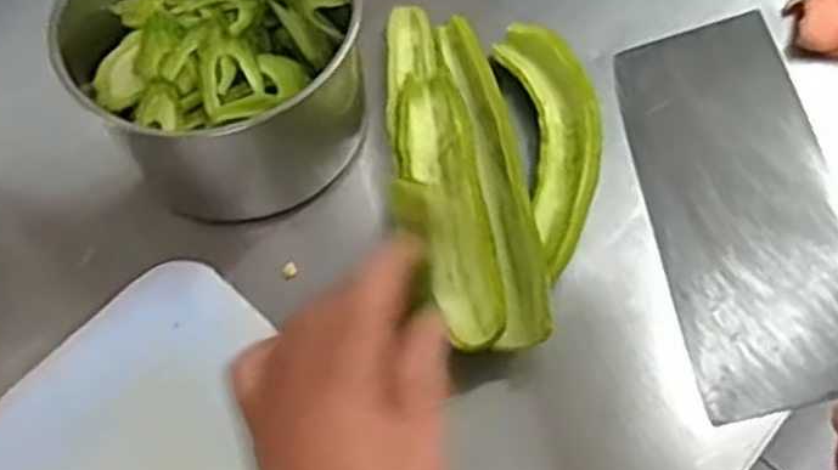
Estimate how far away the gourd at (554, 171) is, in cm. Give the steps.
Edges: (510, 26), (571, 258)
True span ≈ 16.9 cm
Span in the image = √((571 - 510)² + (258 - 26)²) = 240 px
Focal length ≈ 920 px
Depth = focal length · true span / span in the image = 920 · 16.9 / 240 = 64.8 cm
